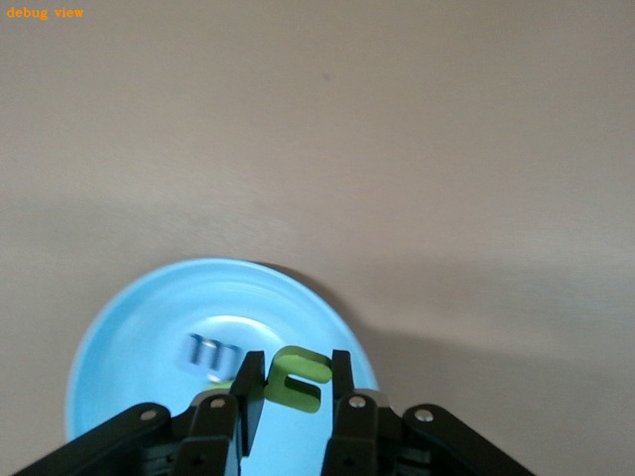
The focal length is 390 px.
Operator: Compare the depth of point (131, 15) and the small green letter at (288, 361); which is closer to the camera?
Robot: The small green letter at (288, 361).
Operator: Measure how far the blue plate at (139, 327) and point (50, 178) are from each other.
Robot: 13 cm.
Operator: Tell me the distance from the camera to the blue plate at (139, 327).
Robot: 25 cm.
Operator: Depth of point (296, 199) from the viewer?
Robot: 26 cm.
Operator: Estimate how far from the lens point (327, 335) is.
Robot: 24 cm.
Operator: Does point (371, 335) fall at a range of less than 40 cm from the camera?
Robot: Yes.
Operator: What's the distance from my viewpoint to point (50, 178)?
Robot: 28 cm.
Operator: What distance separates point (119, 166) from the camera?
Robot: 27 cm.
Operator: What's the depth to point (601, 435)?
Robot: 23 cm.
